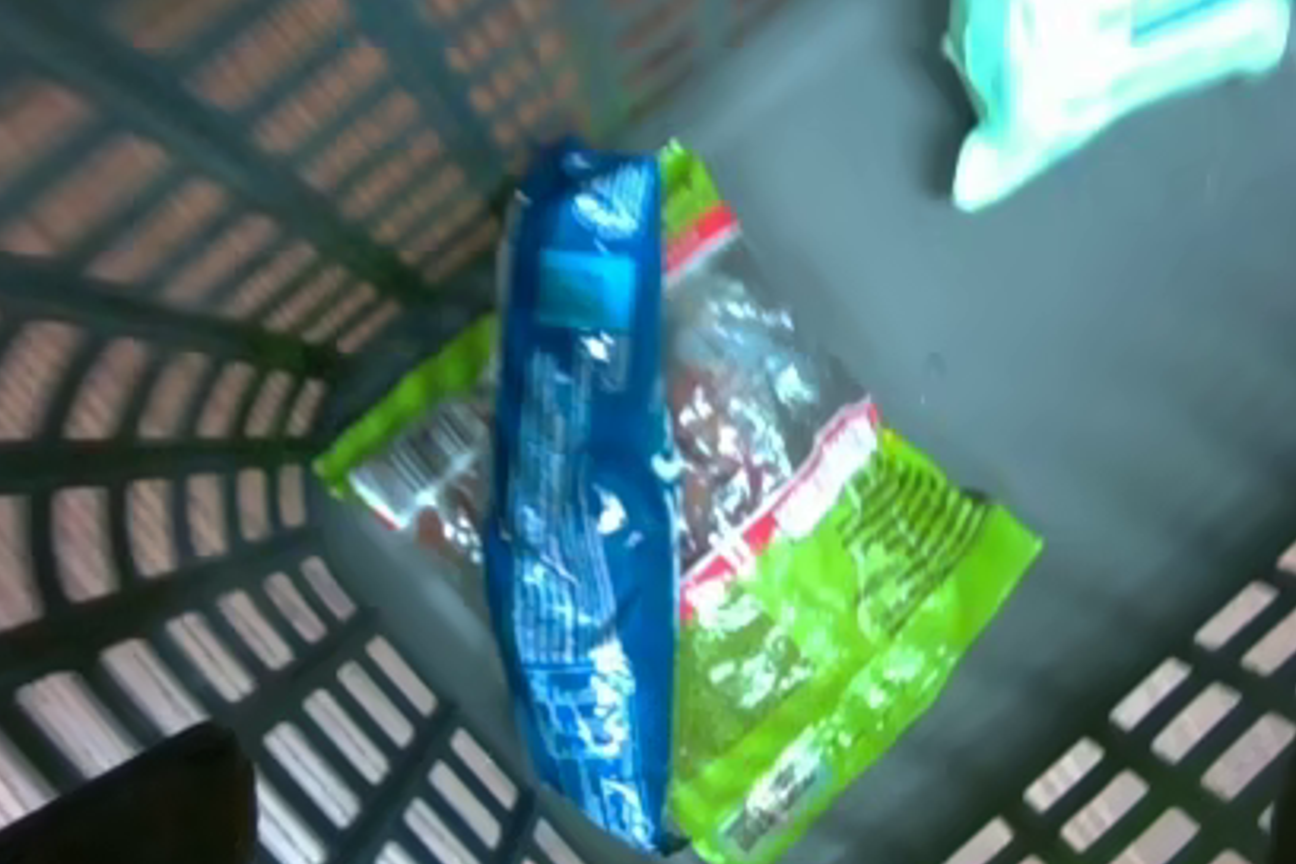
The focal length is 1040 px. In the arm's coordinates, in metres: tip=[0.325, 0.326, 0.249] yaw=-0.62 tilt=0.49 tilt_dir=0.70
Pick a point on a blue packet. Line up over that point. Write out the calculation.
Blue packet: pixel (576, 541)
Spot straight below the gripper: (655, 559)
Error right in the image: about -0.020 m
Error up in the image: about 0.005 m
Image right, in the arm's axes = (cos(yaw), sin(yaw)) = (cos(-0.62), sin(-0.62)) = (0.814, -0.581)
Image up, in the arm's axes = (-sin(yaw), cos(yaw)) = (0.581, 0.814)
Move = error right * image right + error up * image up = -0.020 * (0.814, -0.581) + 0.005 * (0.581, 0.814) = (-0.013, 0.016) m
New position = tip + move = (0.325, 0.326) + (-0.013, 0.016) = (0.312, 0.342) m
Distance to move = sqrt((-0.013)^2 + 0.016^2) = 0.021 m
Lined up before moving (within 0.02 m)? 0.021 >= 0.02, so no
